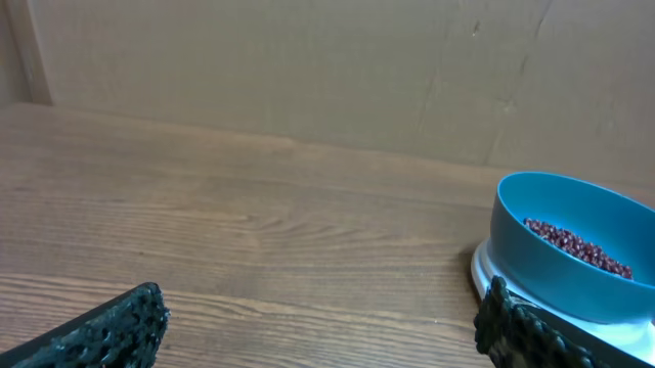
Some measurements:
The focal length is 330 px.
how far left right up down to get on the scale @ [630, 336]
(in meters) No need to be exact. right 0.25 and down 0.16
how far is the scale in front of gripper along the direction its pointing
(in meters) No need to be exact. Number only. 0.12
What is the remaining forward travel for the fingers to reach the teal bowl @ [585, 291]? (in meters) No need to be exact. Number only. 0.12
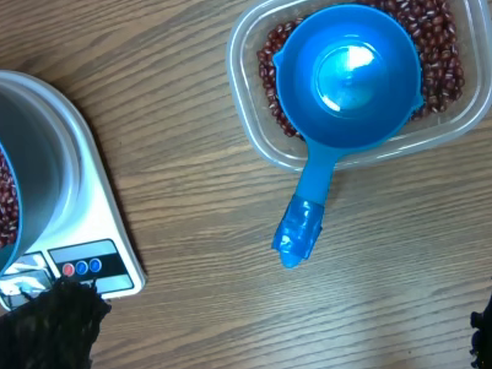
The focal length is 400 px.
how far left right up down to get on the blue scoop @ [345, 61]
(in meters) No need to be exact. right 0.03 and up 0.02
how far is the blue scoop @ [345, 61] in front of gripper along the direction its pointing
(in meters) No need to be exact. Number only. 0.19
